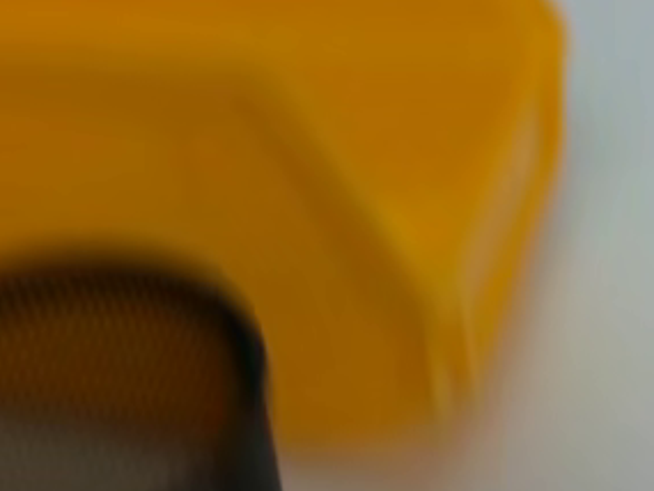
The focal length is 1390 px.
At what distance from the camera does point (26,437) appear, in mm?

284 mm.

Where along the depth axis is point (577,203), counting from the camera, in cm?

45.8 cm.

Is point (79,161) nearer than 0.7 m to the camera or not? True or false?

True.

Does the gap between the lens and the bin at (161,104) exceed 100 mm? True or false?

True.

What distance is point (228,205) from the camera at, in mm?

323 mm.

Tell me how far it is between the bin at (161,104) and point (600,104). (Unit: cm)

24.3 cm.

